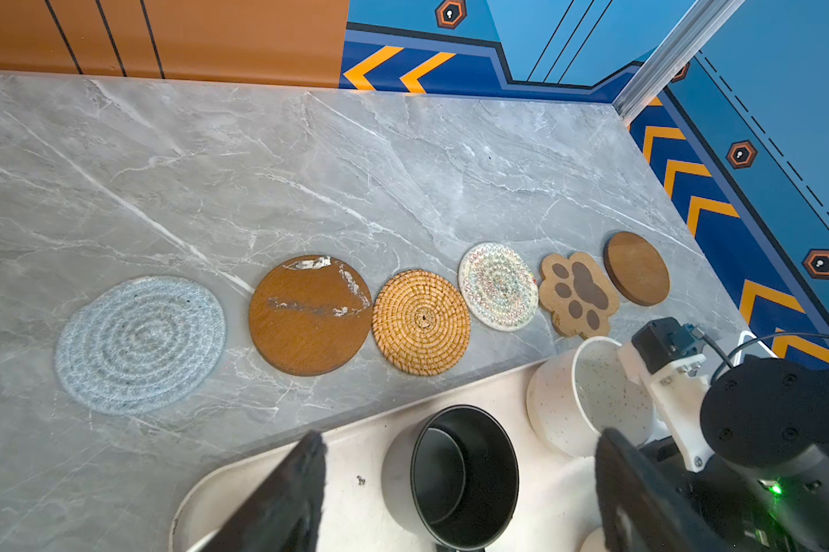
Please estimate the fingertips' distance from the brown disc coaster at [421, 312]. Round it. Spell it out.
thirty-two centimetres
Is the speckled cream ceramic mug at [566, 400] rightward of where the gripper currently is?
yes
what move, relative to the hand itself, reaches the matte black mug at [451, 465]
Round it. Spell it out.
left by one centimetre; down by twenty-five centimetres; forward by sixteen centimetres
If we only count the gripper's forward direction, how far is the speckled cream ceramic mug at [566, 400] from the fingertips? Round it. Spell it out.
eighteen centimetres
